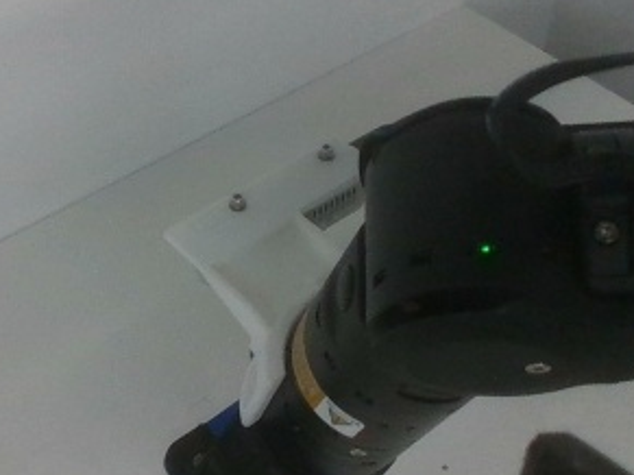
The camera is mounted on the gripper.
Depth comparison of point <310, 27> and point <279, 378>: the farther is point <310, 27>.
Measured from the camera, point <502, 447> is 62.8 cm away.
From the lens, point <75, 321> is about 68.7 cm away.
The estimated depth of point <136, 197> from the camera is 77.8 cm.
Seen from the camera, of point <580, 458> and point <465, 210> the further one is point <465, 210>.
